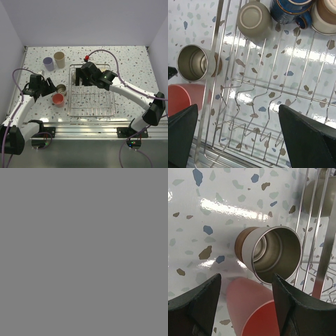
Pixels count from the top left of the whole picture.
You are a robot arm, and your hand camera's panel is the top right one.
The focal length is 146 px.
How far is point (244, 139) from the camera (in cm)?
37.5
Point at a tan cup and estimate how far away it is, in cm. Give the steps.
Position in the image: (254, 20)
Endpoints: (240, 9), (269, 32)
Size in the image = sqrt((269 - 240)^2 + (32 - 9)^2) = 37 px
Actual size: about 6.9 cm
Depth = focal length * actual size / size in the image = 146 * 6.9 / 37 = 27.2 cm
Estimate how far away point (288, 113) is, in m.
0.120
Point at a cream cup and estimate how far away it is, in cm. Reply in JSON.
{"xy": [332, 14], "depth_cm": 19.7}
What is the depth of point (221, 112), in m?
0.382
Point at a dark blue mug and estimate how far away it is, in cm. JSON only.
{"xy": [288, 9], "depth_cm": 21.9}
